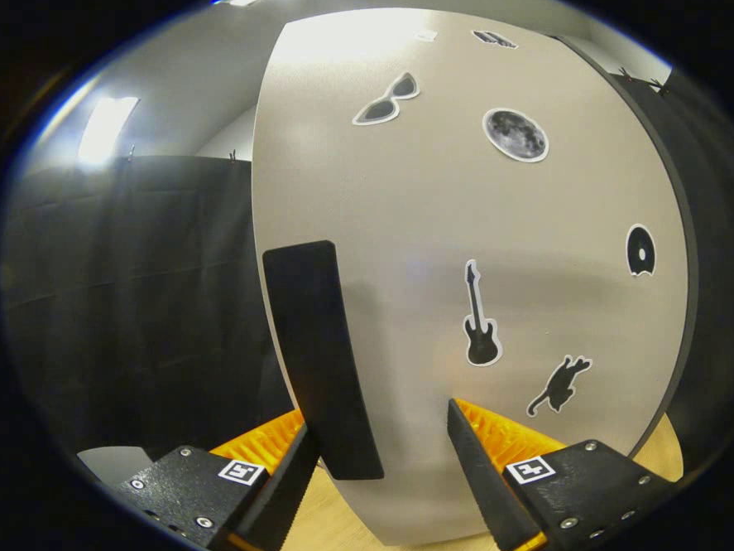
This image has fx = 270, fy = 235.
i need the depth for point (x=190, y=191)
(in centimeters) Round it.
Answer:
87 cm
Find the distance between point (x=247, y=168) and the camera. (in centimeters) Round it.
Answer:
114 cm
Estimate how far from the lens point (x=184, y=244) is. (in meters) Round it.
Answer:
0.83 m
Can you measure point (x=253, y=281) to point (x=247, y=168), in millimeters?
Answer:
643 mm
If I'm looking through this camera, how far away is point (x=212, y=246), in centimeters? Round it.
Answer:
93 cm
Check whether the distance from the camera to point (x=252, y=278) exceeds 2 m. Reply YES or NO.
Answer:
NO
